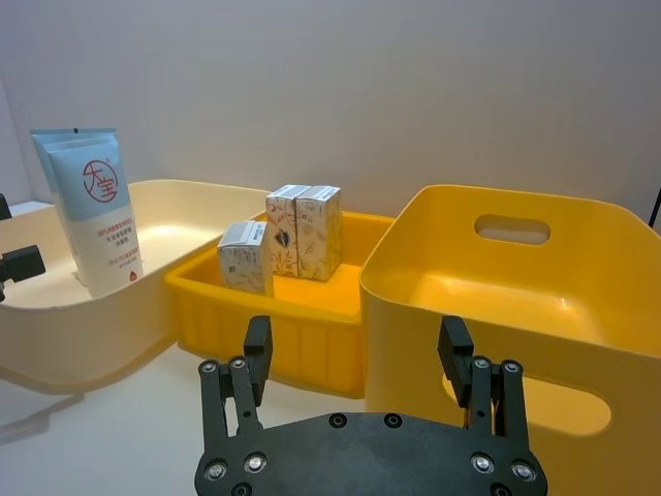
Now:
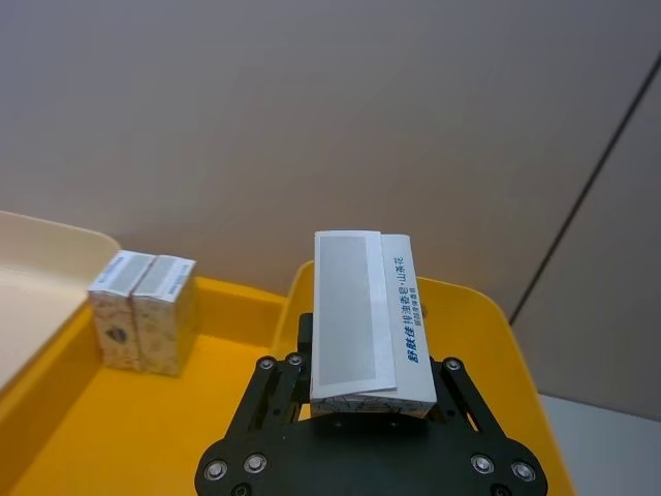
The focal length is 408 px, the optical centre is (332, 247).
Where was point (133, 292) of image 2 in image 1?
[297, 197]
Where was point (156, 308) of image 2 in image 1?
[312, 208]
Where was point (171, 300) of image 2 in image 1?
[324, 200]
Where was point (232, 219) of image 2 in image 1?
[370, 159]
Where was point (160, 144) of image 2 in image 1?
[318, 104]
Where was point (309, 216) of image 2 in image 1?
[433, 146]
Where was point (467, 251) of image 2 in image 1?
[586, 158]
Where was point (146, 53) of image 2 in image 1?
[312, 35]
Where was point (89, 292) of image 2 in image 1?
[266, 198]
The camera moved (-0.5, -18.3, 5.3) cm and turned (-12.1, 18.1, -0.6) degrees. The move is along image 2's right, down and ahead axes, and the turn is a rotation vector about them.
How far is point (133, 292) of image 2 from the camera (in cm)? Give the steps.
Match in image 1: (297, 197)
Lens distortion: small
Corrected for the turn = (297, 197) rotated by (12.1, -18.1, 0.6) degrees = (154, 96)
Disparity in y = 96 - 292 = -196 px
Pixels from centre = 96 - 247 = -151 px
Depth = (focal length · move down - pixels from centre · move ahead) / disparity = (408 · (-18.3) - (-151) · 5.3) / (-196) = (-7466.4 - (-800.3)) / (-196) = -6666.1 / (-196) = 34.0 cm
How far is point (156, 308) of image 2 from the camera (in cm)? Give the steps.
Match in image 1: (312, 208)
Lens distortion: small
Corrected for the turn = (312, 208) rotated by (12.1, -18.1, 0.6) degrees = (172, 110)
Disparity in y = 110 - 308 = -198 px
Pixels from centre = 110 - 247 = -137 px
Depth = (focal length · move down - pixels from centre · move ahead) / disparity = (408 · (-18.3) - (-137) · 5.3) / (-198) = (-7466.4 - (-726.1)) / (-198) = -6740.3 / (-198) = 34.0 cm
